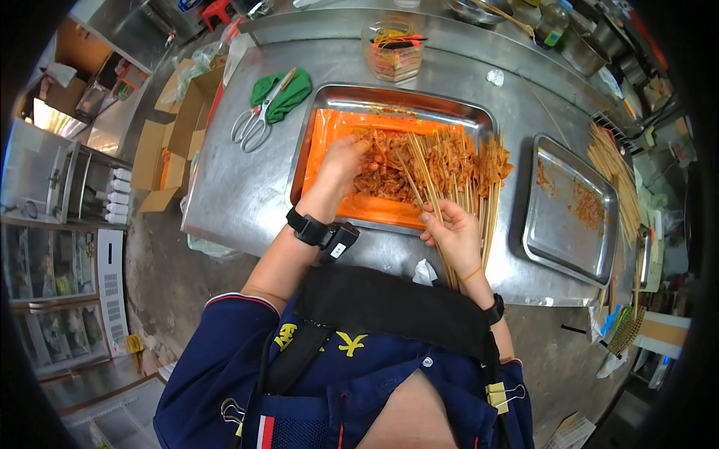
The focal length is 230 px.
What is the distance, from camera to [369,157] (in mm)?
370

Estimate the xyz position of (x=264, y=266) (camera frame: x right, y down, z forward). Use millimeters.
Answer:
(-123, 63, 305)

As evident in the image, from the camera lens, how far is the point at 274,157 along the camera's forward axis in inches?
18.54

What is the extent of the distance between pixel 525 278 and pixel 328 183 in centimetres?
43.8

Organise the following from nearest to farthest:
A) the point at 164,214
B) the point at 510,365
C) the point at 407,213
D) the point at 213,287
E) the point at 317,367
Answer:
the point at 317,367 → the point at 510,365 → the point at 407,213 → the point at 213,287 → the point at 164,214

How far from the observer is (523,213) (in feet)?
1.282

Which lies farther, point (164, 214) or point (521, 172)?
point (164, 214)

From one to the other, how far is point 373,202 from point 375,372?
12.00 inches

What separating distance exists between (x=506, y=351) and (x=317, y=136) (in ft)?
1.734

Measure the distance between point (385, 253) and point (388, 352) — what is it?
0.834ft

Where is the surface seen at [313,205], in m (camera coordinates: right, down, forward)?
(-0.051, -0.022, 0.306)

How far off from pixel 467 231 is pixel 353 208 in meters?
0.206

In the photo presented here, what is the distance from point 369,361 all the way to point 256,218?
0.385 meters

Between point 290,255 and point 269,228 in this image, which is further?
point 269,228

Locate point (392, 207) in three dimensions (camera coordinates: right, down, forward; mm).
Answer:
(72, -26, 402)

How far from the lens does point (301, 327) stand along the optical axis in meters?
0.190

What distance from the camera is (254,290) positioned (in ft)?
0.949

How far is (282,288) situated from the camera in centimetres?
29.9

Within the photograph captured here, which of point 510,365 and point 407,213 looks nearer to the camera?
point 510,365

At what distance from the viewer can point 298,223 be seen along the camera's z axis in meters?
0.308

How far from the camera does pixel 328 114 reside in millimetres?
436

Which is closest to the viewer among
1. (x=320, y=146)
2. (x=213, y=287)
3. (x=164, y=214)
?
(x=320, y=146)

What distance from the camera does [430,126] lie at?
0.429 metres
